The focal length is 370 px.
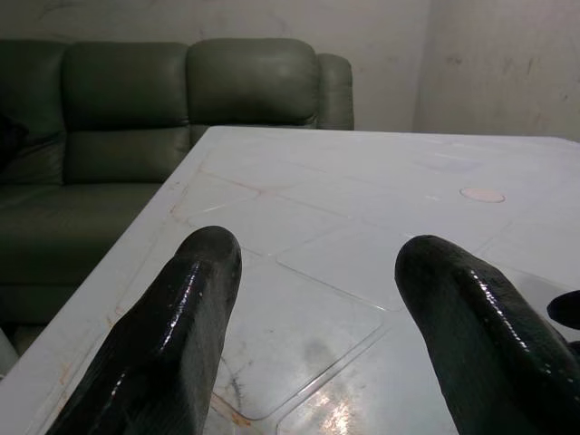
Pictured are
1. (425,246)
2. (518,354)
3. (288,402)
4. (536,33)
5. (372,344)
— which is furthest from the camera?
(536,33)

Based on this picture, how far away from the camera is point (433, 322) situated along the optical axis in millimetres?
86

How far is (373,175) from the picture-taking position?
51.9 centimetres

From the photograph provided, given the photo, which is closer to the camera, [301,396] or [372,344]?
[301,396]

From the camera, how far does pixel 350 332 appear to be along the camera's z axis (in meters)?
0.224

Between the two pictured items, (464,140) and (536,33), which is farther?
(536,33)

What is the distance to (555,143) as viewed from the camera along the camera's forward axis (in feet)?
2.457

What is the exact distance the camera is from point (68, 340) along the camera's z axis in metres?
0.215

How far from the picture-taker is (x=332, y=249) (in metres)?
0.317

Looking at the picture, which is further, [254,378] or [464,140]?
[464,140]

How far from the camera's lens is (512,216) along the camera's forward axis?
391 mm

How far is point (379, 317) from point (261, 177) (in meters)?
0.305

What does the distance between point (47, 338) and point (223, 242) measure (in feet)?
0.617

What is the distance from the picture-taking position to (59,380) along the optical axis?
18.7 cm

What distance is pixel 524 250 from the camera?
12.60 inches

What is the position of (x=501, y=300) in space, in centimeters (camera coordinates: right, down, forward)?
(3.9, 1.5, 6.8)

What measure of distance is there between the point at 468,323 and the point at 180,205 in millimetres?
375

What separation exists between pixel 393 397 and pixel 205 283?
149 mm

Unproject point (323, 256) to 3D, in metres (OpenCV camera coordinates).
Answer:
(0.027, 0.033, 0.307)

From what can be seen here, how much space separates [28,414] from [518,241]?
374mm

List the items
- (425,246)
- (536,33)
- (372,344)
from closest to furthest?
(425,246) < (372,344) < (536,33)

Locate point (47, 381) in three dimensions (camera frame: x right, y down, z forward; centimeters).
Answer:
(-12.4, 8.3, 18.8)

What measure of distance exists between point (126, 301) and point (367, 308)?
16.2 cm
